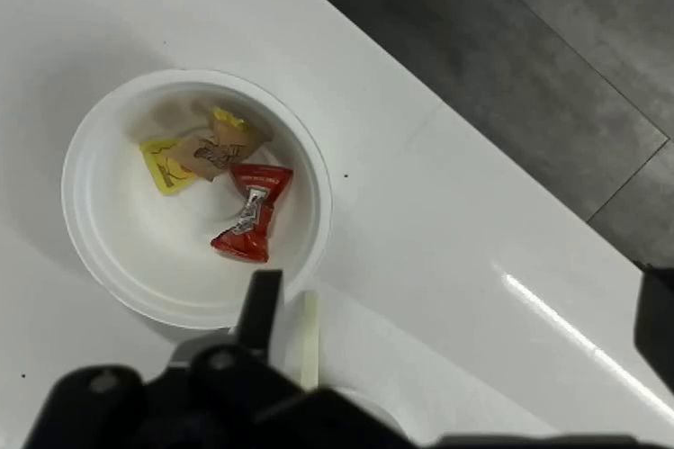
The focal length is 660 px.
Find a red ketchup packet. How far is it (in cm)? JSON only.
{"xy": [261, 180], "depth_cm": 41.9}
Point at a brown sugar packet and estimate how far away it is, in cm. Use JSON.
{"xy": [202, 153], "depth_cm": 39.6}
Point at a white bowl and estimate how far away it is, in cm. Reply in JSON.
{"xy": [141, 231], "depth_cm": 43.5}
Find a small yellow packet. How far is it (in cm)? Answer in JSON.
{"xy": [174, 177], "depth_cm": 42.2}
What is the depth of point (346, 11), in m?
1.30
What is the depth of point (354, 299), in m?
0.45
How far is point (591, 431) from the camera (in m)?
0.47
